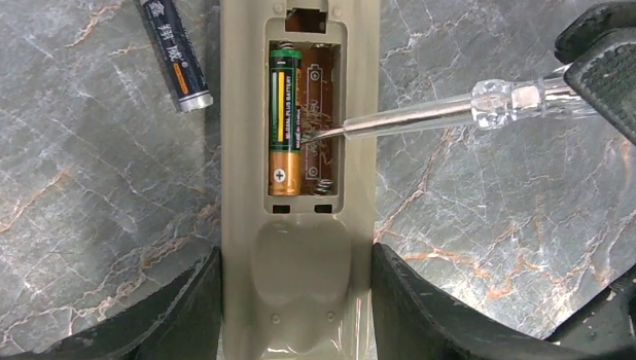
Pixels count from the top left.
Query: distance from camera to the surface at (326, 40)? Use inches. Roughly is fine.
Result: approximately 5 in
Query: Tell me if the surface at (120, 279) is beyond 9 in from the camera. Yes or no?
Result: no
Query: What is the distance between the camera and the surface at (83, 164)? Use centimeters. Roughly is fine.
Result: approximately 13 cm
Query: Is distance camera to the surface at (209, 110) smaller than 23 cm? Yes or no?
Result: yes
